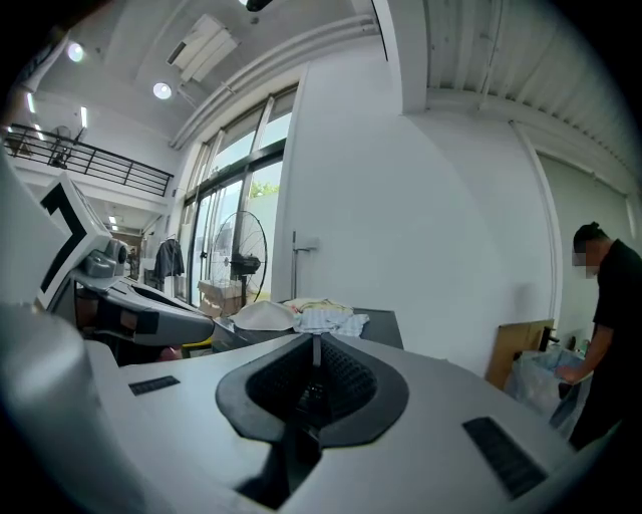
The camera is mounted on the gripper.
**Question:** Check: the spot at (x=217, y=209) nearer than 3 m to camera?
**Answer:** Yes.

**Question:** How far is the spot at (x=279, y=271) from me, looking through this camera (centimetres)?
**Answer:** Around 119 cm.

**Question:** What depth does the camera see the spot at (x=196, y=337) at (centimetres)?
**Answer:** Around 11 cm.

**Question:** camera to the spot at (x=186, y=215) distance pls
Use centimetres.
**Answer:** Around 274 cm.

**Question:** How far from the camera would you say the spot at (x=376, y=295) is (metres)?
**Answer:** Around 0.91 m.

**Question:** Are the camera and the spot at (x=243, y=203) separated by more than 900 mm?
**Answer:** Yes.

